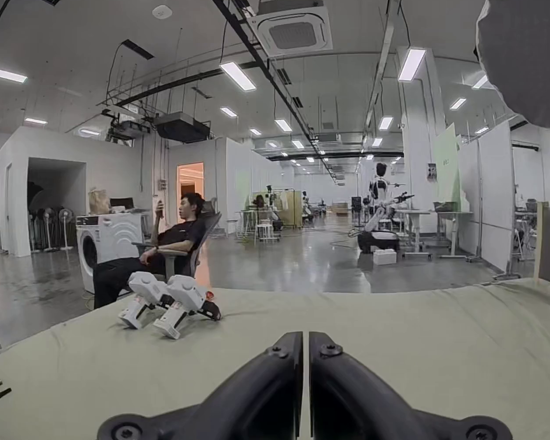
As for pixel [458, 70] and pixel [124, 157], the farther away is pixel [124, 157].
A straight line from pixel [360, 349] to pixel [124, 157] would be 8.26 m long.
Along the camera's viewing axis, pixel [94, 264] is 2.15 m out.
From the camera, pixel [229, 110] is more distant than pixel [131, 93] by 1.53 m.
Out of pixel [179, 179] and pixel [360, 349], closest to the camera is pixel [360, 349].
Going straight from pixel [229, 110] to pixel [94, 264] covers 6.75 m.
